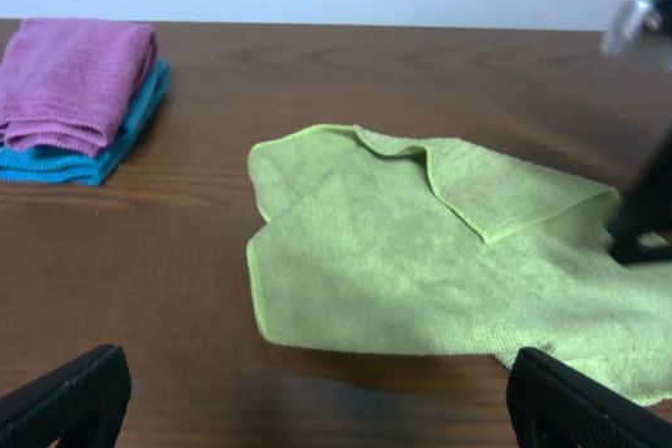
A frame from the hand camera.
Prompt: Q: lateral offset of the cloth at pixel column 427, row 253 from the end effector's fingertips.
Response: Right 8.0 cm.

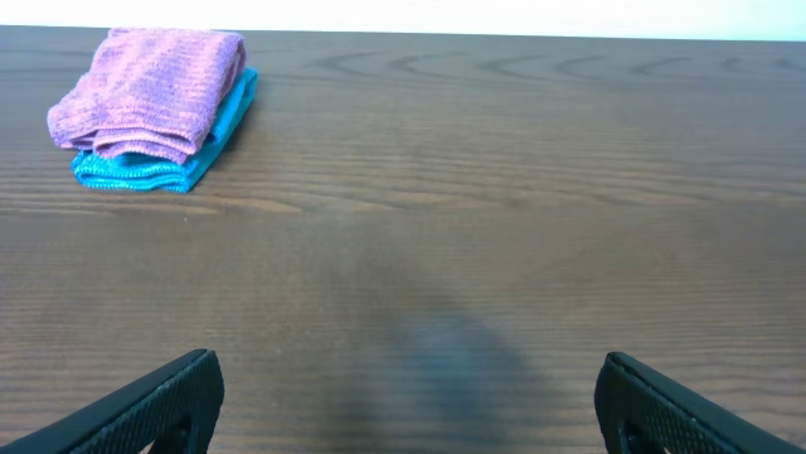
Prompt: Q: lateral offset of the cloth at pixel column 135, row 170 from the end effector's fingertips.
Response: Left 20.6 cm.

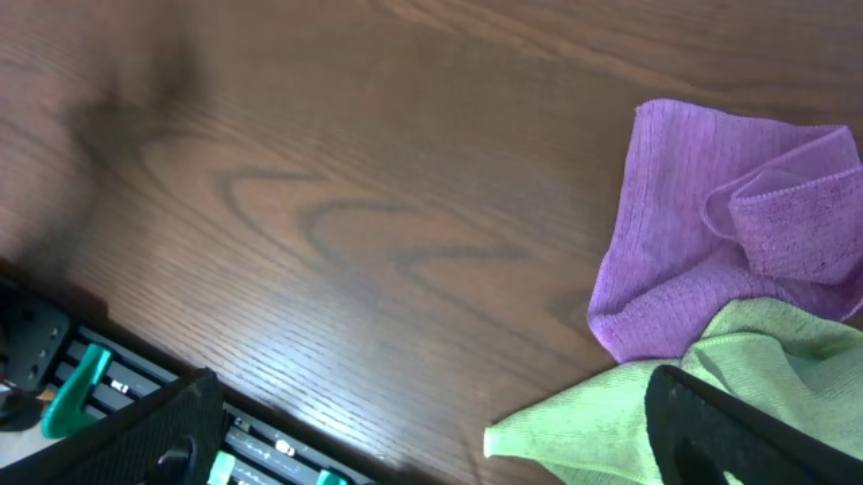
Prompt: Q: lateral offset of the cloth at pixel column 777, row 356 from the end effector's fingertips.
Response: Right 23.5 cm.

